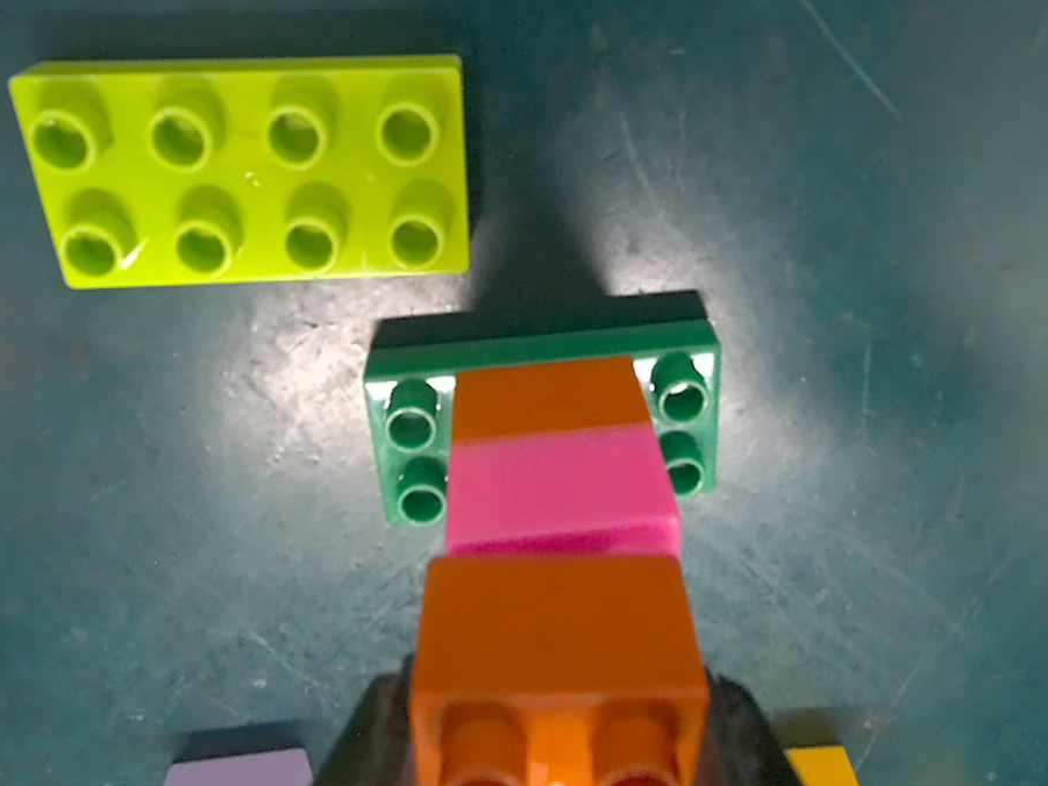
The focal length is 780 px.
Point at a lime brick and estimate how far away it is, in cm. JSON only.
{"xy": [205, 169], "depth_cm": 11.5}
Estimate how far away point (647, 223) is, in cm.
13.0
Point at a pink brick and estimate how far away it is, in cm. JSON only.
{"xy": [546, 493], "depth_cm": 10.5}
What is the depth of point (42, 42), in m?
0.112
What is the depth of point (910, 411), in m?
0.150
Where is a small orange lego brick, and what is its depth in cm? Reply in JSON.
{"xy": [562, 697], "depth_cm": 7.6}
